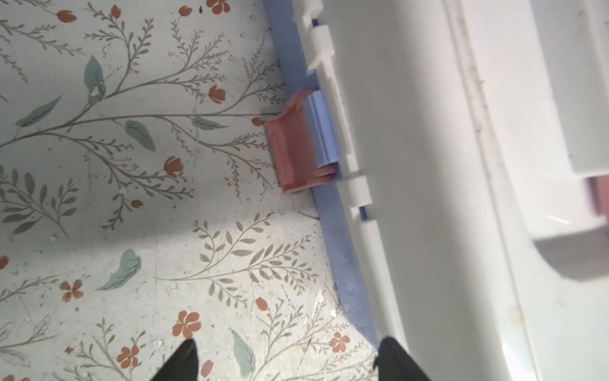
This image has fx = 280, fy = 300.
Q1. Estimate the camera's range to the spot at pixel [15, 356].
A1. 15.0cm from the camera.

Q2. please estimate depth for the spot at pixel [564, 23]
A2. Looks like 9.7cm.

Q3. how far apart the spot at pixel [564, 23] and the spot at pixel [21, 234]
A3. Roughly 26.3cm.

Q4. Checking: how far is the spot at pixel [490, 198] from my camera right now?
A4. Roughly 8.8cm.

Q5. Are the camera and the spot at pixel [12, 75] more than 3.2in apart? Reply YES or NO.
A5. YES

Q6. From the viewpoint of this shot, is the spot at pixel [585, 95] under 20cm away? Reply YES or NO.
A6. YES

